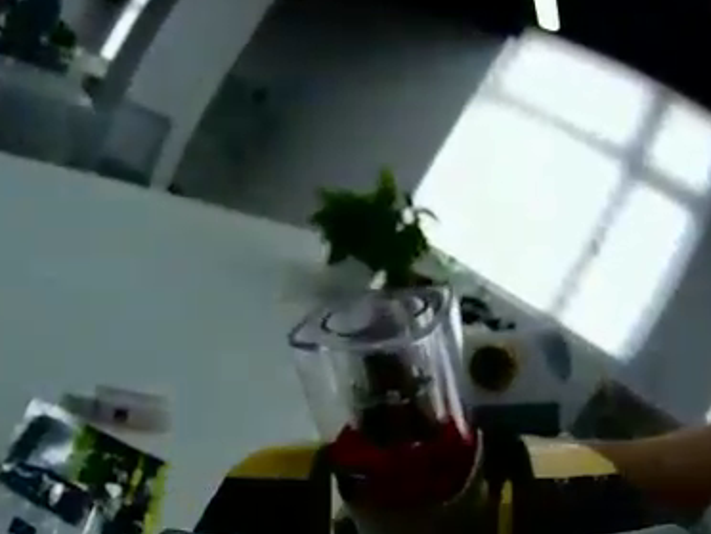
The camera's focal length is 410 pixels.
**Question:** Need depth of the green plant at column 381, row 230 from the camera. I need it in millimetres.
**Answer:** About 1095 mm.

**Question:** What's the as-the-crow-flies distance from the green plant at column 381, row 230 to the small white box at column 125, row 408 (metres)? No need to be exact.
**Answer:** About 0.84 m.

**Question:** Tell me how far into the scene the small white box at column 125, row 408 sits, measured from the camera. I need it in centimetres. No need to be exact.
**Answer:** About 35 cm.

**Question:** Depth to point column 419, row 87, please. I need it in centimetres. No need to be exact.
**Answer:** About 257 cm.

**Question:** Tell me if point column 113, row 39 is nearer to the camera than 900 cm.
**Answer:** Yes.

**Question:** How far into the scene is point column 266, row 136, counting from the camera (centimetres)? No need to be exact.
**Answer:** About 304 cm.

